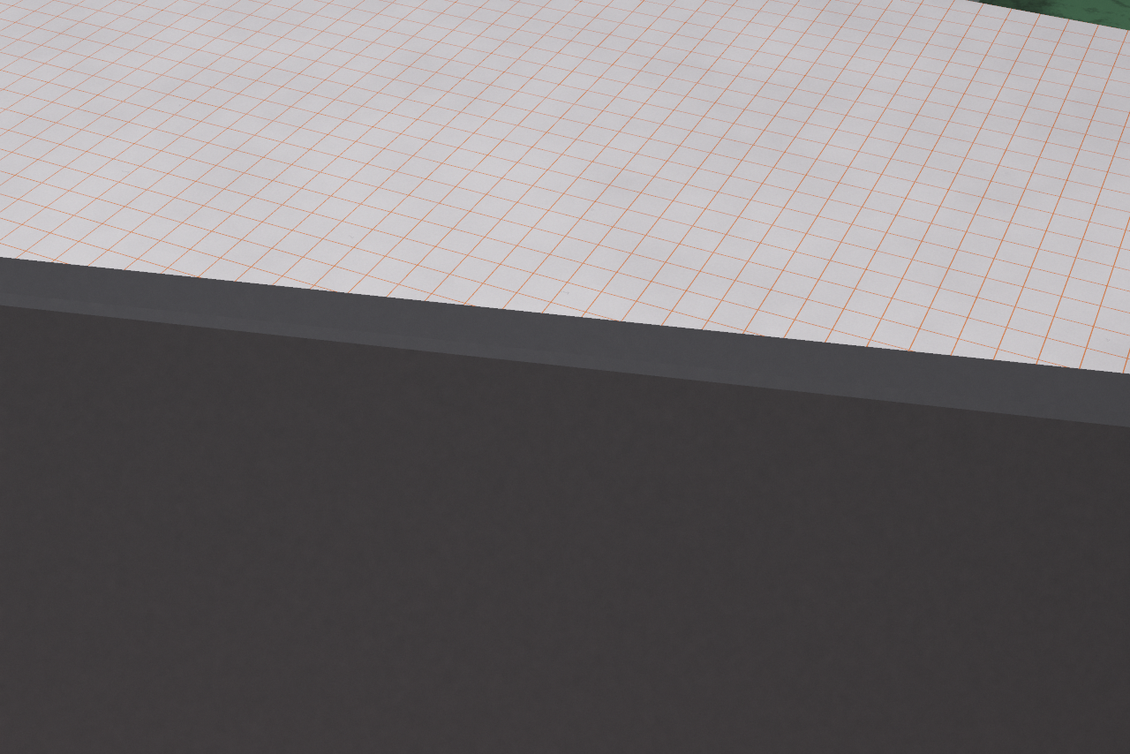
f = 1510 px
the spot at pixel (x=64, y=562) depth from viewpoint: 20.8 cm
the spot at pixel (x=477, y=687) depth: 21.3 cm
distance the spot at pixel (x=477, y=687) to the spot at pixel (x=320, y=736): 3.2 cm
